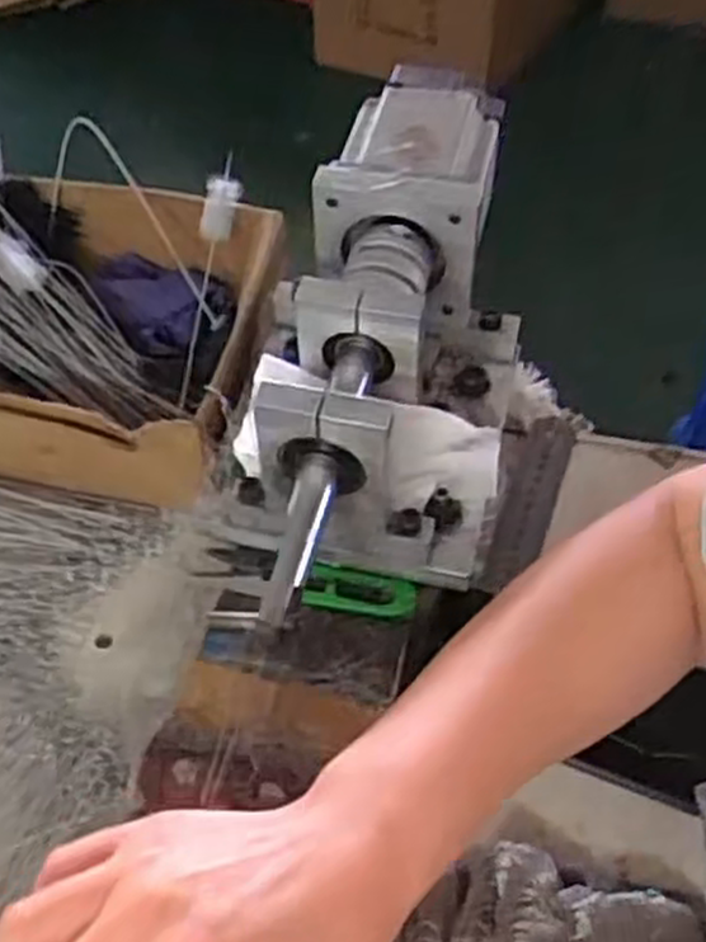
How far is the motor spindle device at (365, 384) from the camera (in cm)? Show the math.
Edge pixels: (426, 66), (351, 565)
Physical span ≈ 25.6 cm
Span in pixels = √((426 - 351)² + (565 - 66)²) = 505 px
Focal length ≈ 1000 px
Distance from the camera = focal length · physical span / span in pixels = 1000 · 25.6 / 505 = 50.7 cm
